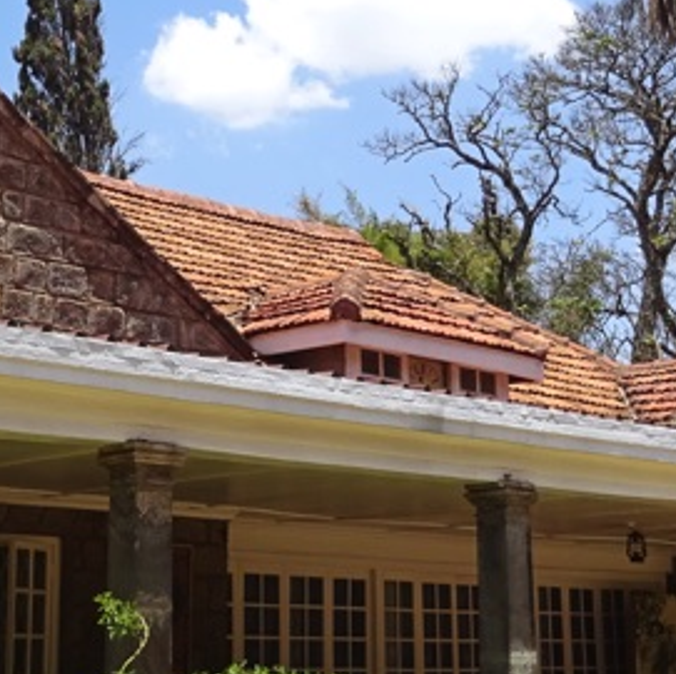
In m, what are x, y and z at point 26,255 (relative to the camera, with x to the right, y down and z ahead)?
(-2.08, -0.54, 10.73)

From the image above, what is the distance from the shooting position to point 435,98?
1350 inches

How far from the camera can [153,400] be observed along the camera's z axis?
780 cm

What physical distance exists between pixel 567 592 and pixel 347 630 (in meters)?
2.65

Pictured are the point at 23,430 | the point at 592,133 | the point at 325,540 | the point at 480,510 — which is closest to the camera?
the point at 23,430

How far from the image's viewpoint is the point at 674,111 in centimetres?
3358

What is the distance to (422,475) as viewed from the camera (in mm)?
9210

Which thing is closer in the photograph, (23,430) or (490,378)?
(23,430)

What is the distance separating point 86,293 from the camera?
11.0 metres

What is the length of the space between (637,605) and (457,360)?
308cm

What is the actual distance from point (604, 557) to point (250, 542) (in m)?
4.08

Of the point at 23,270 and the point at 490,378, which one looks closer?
the point at 23,270

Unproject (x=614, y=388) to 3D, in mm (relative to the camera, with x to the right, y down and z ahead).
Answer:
(3045, 563, 17376)

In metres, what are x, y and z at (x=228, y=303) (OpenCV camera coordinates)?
(-0.96, -0.30, 14.00)

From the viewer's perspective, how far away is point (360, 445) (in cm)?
881

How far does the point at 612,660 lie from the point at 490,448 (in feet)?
20.6

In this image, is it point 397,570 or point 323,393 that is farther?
point 397,570

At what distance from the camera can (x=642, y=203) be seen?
33796mm

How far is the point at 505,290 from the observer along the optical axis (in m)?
34.0

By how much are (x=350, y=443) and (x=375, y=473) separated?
1.51 ft

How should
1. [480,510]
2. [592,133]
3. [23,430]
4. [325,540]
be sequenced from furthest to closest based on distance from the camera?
[592,133]
[325,540]
[480,510]
[23,430]

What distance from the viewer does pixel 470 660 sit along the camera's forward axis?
45.5ft

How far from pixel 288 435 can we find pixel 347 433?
366 mm
